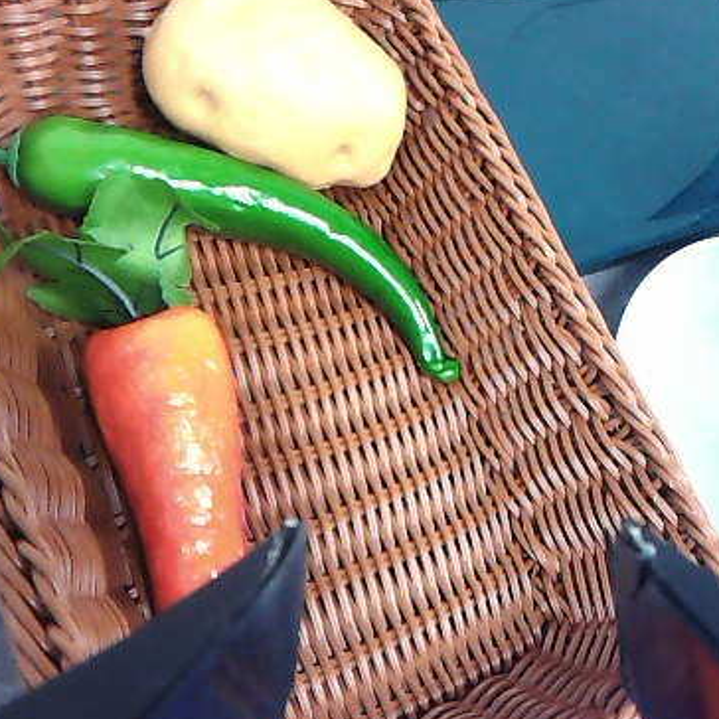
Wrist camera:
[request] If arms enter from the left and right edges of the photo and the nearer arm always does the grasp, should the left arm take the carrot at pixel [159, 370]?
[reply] yes
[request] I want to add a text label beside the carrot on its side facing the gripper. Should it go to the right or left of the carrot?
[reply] right
